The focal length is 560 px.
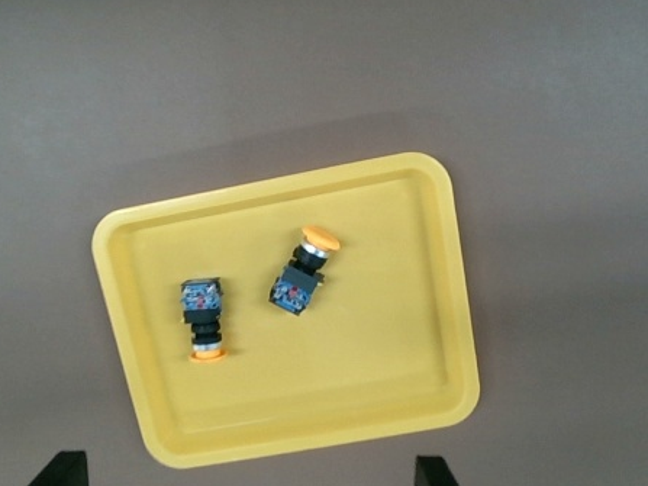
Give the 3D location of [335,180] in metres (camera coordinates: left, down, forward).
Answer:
(-0.010, -0.056, 0.509)

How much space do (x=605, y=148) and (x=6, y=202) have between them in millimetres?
572

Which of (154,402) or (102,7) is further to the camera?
(154,402)

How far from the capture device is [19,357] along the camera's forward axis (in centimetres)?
55.8

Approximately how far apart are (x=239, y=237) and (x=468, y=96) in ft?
0.818

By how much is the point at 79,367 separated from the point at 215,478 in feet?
0.603

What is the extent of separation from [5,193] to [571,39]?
1.805 ft

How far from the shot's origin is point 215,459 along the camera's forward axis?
54.3 cm

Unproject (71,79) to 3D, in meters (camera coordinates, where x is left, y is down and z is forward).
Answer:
(0.237, -0.154, 0.520)

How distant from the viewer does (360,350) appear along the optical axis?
22.04 inches

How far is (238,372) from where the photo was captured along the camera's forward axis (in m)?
0.562

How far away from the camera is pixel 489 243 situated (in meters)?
0.543

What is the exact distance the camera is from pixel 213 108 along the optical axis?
524 millimetres

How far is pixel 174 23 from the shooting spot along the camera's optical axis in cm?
51.3

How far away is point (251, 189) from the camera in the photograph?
0.506m

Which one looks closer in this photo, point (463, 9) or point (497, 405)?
point (463, 9)

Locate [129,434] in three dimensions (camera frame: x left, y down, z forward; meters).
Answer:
(0.204, 0.201, 0.571)

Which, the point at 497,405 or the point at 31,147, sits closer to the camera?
the point at 31,147

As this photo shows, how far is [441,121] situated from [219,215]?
0.739 feet

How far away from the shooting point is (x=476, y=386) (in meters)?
0.542

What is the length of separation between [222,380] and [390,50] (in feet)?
1.174
